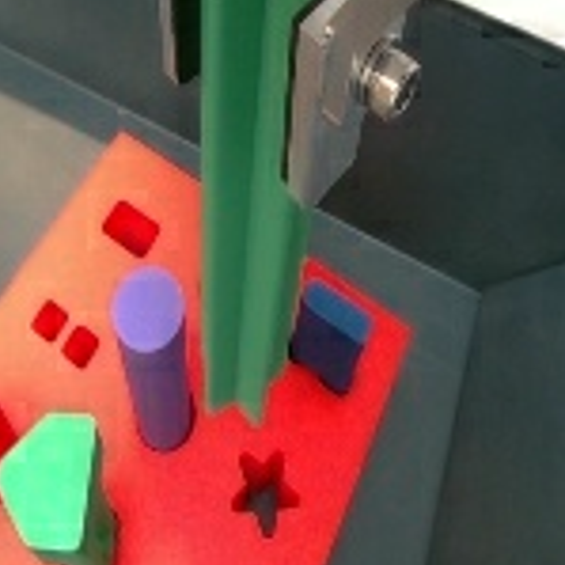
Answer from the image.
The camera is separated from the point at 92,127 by 48.3 cm.
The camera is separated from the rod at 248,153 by 15.0 cm.
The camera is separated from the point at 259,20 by 12.6 cm.
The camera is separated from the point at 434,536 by 38.4 cm.
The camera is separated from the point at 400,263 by 46.2 cm.
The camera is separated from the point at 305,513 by 33.6 cm.
